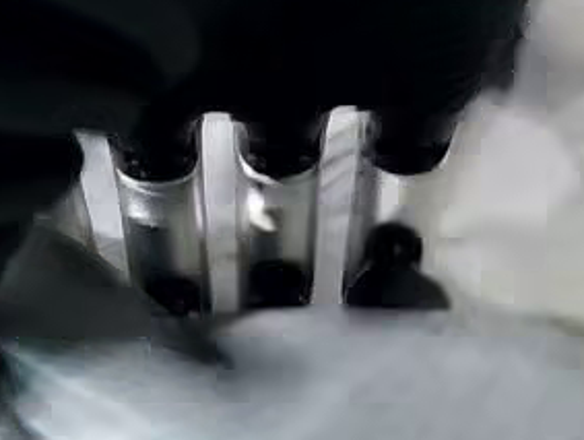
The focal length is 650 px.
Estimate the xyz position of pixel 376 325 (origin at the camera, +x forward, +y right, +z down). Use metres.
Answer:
(0.094, 0.012, 0.015)

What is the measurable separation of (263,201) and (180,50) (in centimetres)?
5.3

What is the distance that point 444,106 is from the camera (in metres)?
0.079

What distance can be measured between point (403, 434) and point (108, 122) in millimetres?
54

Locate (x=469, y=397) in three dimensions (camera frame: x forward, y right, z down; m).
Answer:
(0.088, 0.024, 0.024)

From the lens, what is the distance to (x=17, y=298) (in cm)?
8.5

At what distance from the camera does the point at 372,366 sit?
88mm

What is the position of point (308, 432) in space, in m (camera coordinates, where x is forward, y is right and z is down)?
(0.080, 0.002, 0.027)

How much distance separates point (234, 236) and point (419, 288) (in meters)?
0.039

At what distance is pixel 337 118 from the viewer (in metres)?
0.137

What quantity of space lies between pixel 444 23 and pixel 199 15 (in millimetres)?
23

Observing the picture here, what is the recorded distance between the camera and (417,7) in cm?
6.2

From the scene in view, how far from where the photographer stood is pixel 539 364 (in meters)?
0.094

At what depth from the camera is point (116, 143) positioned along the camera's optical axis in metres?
0.093

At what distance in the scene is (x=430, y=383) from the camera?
88mm

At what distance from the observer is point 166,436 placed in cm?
7.6
